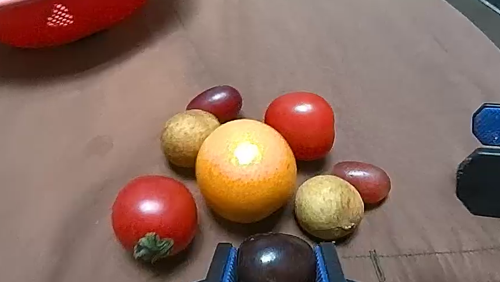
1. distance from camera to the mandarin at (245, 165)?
124 mm.
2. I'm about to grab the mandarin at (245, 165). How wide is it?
36 mm.
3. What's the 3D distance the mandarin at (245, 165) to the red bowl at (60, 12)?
156 mm.
